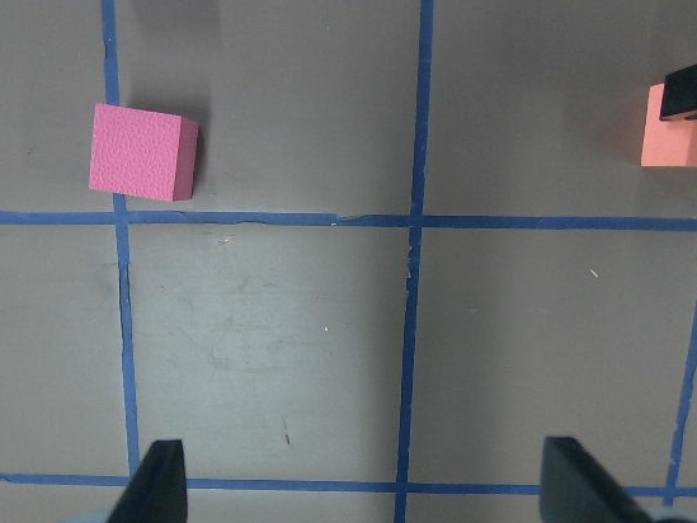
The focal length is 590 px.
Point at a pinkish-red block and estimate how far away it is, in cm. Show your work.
Pixel: (141, 158)
Edges: (136, 196), (149, 112)
Size in the image = sqrt((149 - 136)^2 + (196 - 112)^2) = 85 px
Actual size: about 5.9 cm
Depth = focal length * actual size / size in the image = 590 * 5.9 / 85 = 41.0 cm
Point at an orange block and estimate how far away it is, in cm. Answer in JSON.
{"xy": [672, 142], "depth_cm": 43.6}
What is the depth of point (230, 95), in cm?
46.5
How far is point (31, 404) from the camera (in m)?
0.527
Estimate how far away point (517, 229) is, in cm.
48.5
